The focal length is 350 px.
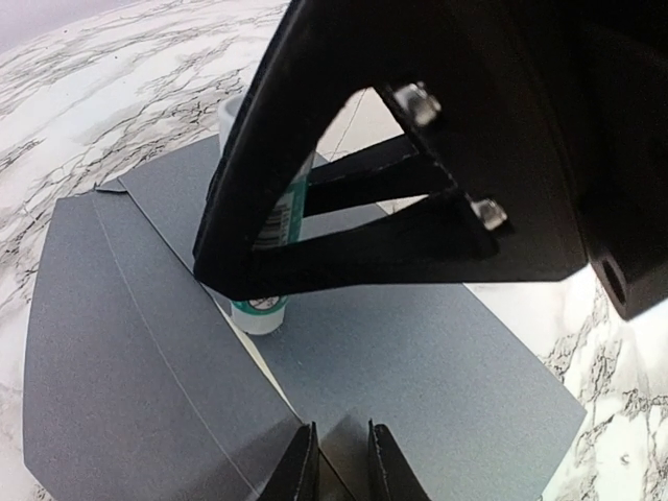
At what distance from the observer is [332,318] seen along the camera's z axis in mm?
121

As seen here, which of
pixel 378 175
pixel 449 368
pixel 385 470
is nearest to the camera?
pixel 385 470

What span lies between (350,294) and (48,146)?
20.2 centimetres

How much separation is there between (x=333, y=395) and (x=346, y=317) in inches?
1.11

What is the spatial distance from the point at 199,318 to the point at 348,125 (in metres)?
0.143

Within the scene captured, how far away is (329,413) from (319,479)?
0.021 m

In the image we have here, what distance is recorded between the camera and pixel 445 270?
0.062m

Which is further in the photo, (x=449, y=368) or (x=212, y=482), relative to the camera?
(x=449, y=368)

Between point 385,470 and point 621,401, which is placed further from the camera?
point 621,401

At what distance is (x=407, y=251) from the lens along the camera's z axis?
0.212 feet

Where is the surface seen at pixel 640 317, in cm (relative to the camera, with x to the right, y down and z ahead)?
(17.1, 3.4, 14.8)

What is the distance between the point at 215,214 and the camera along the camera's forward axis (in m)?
0.061

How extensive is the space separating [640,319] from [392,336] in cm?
15.4

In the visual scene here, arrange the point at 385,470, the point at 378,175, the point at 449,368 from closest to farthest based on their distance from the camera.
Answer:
the point at 385,470, the point at 378,175, the point at 449,368

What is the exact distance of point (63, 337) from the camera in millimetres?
99

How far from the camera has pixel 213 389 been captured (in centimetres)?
10.0

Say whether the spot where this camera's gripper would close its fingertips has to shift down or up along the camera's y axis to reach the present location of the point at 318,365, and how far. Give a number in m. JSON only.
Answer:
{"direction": "up", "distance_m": 0.018}

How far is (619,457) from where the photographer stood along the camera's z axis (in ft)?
0.330

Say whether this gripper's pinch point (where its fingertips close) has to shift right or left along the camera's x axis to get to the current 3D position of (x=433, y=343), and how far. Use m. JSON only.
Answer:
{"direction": "right", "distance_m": 0.033}

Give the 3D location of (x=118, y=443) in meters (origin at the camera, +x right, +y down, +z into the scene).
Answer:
(-0.069, 0.058, 0.084)

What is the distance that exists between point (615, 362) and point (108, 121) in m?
0.312

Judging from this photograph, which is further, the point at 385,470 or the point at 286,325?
the point at 286,325

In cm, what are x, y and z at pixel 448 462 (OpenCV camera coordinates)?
(3.5, 6.6, 9.6)

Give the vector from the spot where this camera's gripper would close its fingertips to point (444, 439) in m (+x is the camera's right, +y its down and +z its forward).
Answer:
(0.033, 0.006, 0.008)

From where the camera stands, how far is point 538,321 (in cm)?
13.7

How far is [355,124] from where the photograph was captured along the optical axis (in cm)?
20.2

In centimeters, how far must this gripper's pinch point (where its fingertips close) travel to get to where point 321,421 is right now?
1.0
